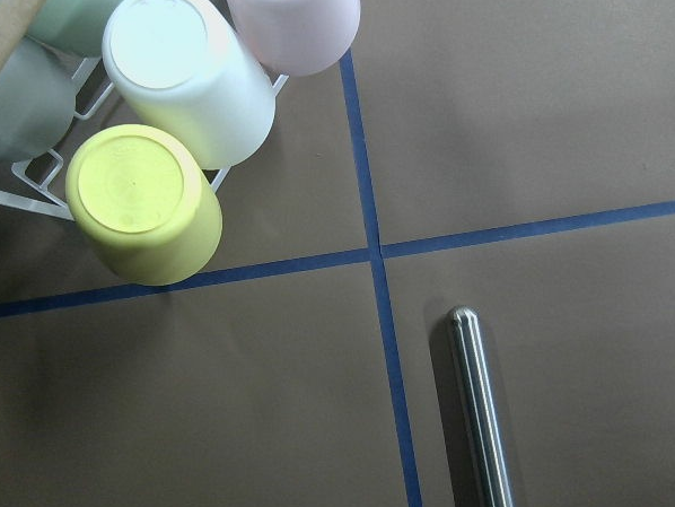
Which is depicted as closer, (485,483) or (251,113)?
(251,113)

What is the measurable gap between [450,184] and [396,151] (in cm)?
4.6

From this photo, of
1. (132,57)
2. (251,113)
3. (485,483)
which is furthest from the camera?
(485,483)

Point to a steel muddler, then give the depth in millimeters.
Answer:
(485, 417), 357 millimeters

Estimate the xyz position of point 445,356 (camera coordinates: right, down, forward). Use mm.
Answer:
(78, 74, 377)

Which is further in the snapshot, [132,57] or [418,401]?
[418,401]

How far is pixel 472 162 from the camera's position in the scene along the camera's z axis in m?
0.386

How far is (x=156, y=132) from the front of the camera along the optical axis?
0.234 metres

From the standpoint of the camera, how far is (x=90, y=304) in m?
0.380

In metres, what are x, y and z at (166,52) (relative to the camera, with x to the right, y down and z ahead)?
(-0.075, -0.089, 0.233)

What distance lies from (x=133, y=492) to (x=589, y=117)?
428 millimetres

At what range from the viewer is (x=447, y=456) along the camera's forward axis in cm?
37.2

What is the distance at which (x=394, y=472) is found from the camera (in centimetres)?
37.2

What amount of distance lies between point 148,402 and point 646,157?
1.325ft

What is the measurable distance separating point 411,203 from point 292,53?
0.143 meters

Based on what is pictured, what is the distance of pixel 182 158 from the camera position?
23.4 centimetres

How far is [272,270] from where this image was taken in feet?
1.254

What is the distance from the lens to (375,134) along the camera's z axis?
388mm
